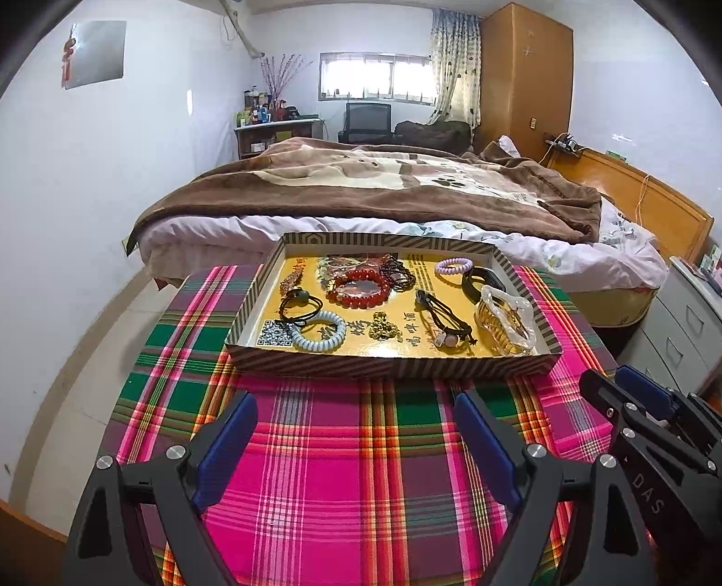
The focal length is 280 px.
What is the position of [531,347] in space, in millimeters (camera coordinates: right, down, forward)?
(167, 51, 236)

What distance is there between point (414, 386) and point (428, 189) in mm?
825

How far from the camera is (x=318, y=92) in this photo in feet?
7.316

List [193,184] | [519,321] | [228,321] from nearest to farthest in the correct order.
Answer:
1. [519,321]
2. [228,321]
3. [193,184]

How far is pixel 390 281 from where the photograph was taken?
355 millimetres

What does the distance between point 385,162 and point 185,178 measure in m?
1.344

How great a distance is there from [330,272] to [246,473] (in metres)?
0.269

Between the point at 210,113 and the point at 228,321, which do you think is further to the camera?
the point at 210,113

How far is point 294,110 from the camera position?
2.233 meters

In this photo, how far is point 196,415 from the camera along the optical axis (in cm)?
19.8

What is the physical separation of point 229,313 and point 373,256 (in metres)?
0.220

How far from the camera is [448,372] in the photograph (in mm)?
233

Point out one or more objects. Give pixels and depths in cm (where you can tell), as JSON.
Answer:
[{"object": "purple coil tie", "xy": [453, 266]}, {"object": "pale blue coil hair tie", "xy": [318, 334]}, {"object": "plaid tablecloth", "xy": [338, 476], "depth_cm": 17.1}, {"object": "shallow striped cardboard tray", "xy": [393, 364], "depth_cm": 22.6}, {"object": "red bead bracelet", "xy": [359, 288]}, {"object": "gold chain", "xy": [383, 327]}]

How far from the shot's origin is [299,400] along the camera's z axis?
8.77 inches

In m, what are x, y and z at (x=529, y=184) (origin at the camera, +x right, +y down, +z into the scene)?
(0.944, -0.629, 1.294)

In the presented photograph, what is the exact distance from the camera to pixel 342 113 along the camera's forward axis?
7.743 feet

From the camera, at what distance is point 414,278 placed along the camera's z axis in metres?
0.367

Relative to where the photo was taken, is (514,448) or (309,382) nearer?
(514,448)
